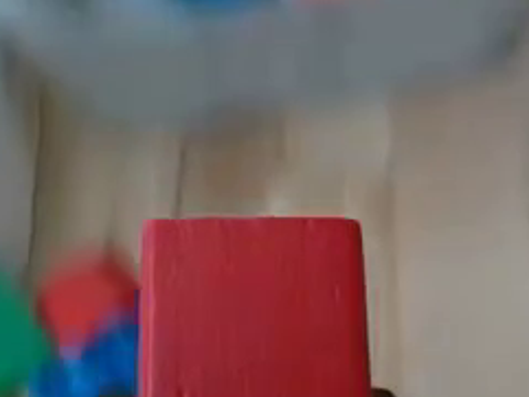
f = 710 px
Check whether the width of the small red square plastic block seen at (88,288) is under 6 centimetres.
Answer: Yes.
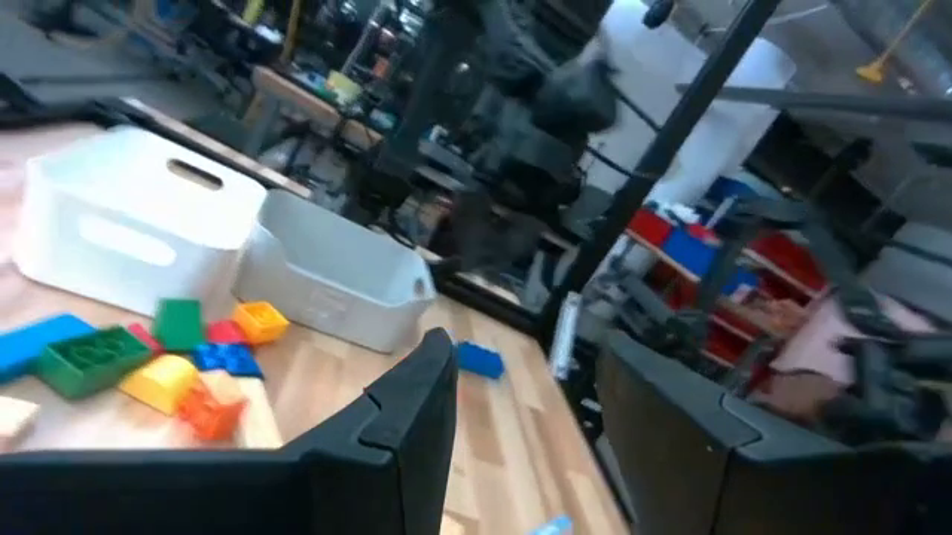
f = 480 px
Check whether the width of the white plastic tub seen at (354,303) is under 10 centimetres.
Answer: No.
